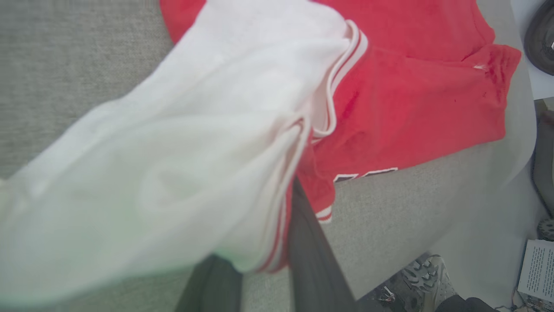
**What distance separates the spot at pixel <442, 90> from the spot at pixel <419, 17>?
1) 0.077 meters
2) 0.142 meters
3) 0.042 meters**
1

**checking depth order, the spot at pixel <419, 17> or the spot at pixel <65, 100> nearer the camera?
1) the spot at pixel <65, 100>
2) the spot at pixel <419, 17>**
1

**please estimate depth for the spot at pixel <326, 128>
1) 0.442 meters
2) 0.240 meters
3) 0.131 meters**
3

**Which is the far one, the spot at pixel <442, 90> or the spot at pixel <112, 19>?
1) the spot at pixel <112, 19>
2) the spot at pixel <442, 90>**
2

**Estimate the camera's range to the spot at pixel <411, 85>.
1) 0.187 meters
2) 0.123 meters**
1

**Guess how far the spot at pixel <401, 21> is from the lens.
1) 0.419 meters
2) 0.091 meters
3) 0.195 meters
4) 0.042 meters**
3

